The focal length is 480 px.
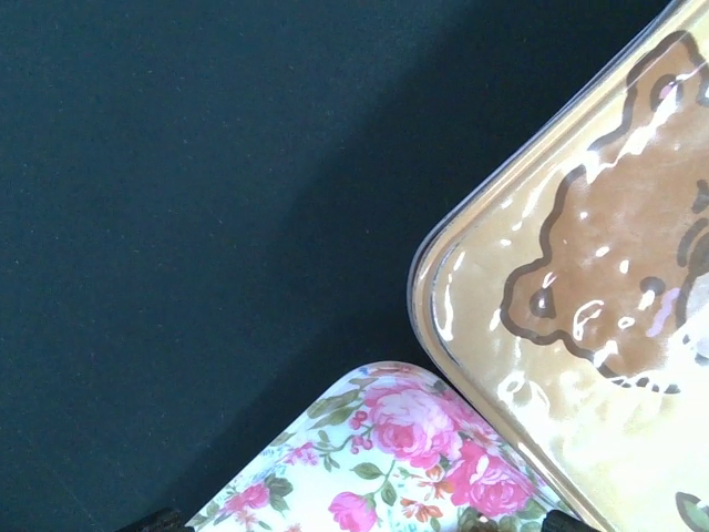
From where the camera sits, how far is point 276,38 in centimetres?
14.9

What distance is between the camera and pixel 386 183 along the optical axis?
149 millimetres

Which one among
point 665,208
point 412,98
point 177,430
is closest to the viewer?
point 665,208

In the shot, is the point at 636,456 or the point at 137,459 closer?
the point at 636,456

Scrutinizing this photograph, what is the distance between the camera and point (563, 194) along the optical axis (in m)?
0.088

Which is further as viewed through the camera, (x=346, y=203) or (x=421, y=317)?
(x=346, y=203)

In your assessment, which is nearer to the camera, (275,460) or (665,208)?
(665,208)

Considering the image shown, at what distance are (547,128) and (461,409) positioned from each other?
0.091 meters

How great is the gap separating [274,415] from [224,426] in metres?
0.018

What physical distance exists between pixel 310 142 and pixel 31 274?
0.109 metres

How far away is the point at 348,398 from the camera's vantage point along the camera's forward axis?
150mm

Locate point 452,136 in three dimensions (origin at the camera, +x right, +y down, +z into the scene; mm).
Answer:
(29, -39, 145)

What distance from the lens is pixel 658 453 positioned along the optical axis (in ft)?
0.303

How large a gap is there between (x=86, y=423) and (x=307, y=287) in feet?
0.314

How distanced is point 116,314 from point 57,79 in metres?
0.081

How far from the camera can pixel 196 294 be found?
16.1cm

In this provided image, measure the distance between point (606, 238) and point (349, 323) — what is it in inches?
3.36

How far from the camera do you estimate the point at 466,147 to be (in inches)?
5.68

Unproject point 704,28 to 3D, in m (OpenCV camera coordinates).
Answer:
(0.060, -0.041, 0.081)

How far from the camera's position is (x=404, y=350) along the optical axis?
0.153m

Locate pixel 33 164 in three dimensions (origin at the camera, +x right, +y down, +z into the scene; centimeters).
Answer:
(-10.9, -3.5, 16.5)

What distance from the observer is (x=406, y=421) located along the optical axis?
151mm

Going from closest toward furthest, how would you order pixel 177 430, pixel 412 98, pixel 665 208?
pixel 665 208
pixel 412 98
pixel 177 430
